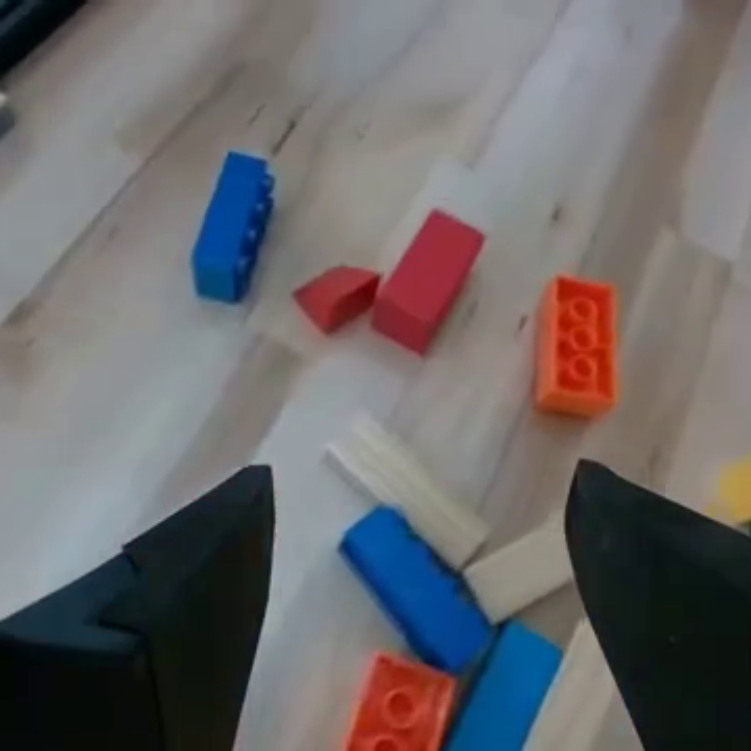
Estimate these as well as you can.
- With x set to the blue block at pixel (234,224)'s center column, would img[:, x:] contain the red block at pixel (426,276)'s center? Return JSON.
- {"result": "yes"}
- Would packing the blue block at pixel (234,224) away shrink the tally of items left of the gripper in the camera's view? Return JSON.
- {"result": "yes"}
- Name the side of the red block at pixel (426,276) where the orange block at pixel (576,345) is, right or left. Return JSON.
- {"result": "right"}
